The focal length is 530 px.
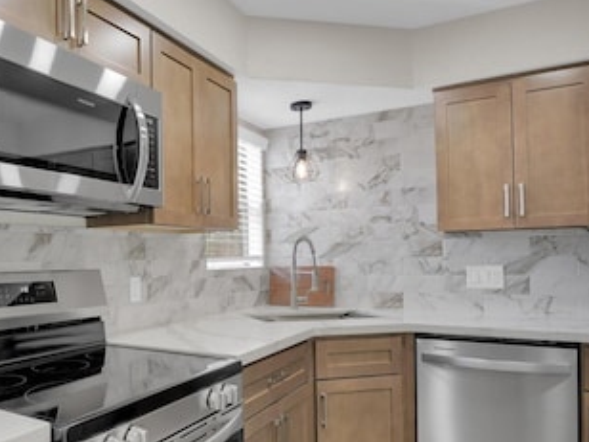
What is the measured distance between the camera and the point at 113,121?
5.49 feet

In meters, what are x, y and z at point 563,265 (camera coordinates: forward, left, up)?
(3.18, -1.35, -0.24)

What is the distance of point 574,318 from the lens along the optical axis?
3028 mm

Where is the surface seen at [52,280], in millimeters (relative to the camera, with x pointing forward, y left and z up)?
(1754, 859, -208)

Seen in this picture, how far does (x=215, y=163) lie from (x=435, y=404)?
5.05 ft

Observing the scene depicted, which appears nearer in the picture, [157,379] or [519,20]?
[157,379]

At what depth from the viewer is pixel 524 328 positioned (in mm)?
2642

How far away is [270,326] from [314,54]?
145cm

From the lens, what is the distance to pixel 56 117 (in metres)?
1.44

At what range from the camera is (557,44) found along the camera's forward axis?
2962mm

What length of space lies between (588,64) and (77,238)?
251 centimetres

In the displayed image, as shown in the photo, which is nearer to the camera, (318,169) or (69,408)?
(69,408)

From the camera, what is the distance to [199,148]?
2329 mm

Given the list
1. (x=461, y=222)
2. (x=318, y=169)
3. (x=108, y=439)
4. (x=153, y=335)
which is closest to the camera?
(x=108, y=439)

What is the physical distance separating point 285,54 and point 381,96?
0.67 metres

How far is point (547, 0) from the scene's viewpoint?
298 centimetres

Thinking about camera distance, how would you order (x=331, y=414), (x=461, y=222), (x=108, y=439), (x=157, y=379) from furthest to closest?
(x=461, y=222), (x=331, y=414), (x=157, y=379), (x=108, y=439)

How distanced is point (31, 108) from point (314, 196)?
247cm

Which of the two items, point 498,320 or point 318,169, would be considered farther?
point 318,169

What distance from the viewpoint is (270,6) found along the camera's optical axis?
2786 mm

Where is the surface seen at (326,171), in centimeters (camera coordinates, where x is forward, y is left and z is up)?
(367, -17, 32)

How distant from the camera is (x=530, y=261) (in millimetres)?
3237

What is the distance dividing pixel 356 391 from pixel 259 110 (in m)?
1.75
